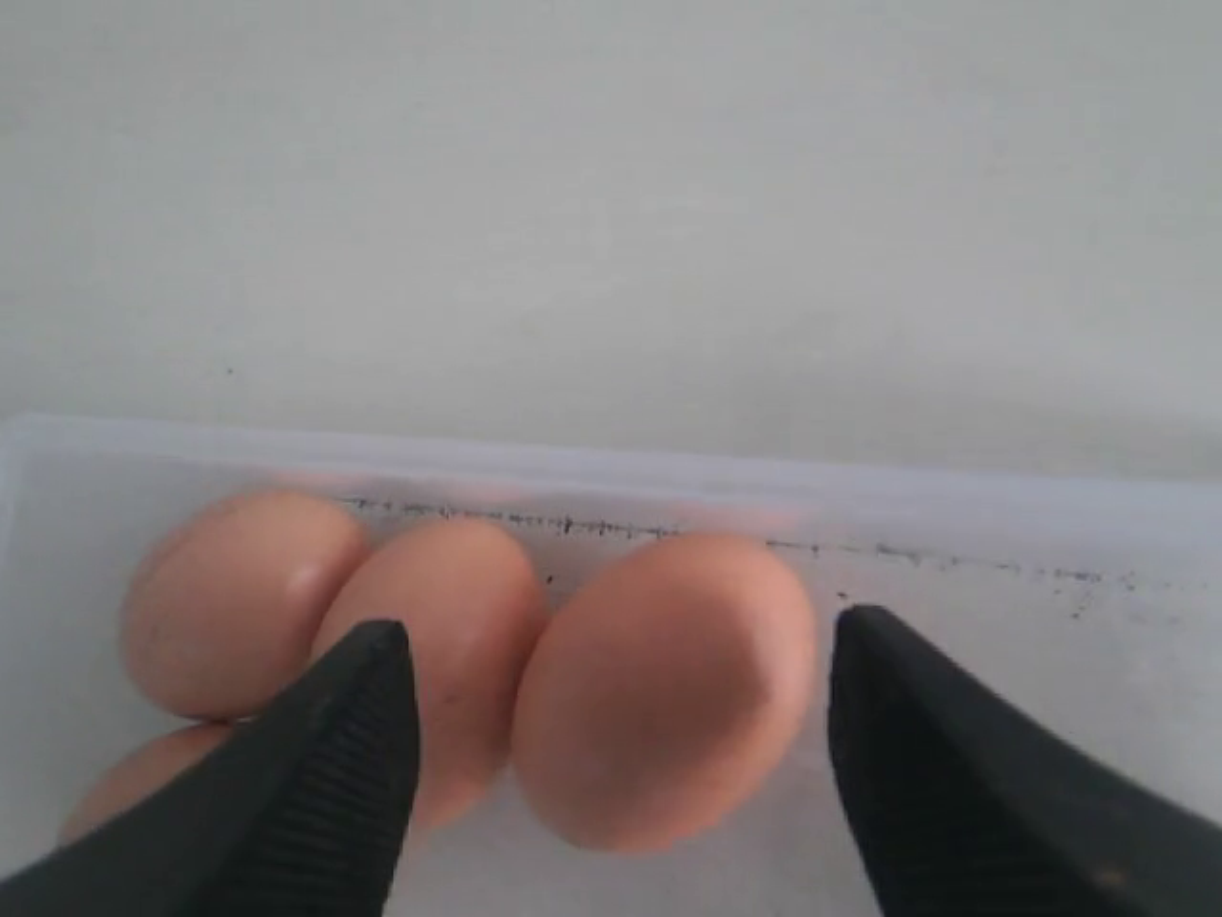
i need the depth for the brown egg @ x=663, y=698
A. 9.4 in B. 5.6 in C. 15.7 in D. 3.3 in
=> B
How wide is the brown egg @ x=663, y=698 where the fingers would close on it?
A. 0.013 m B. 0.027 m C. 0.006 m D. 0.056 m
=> D
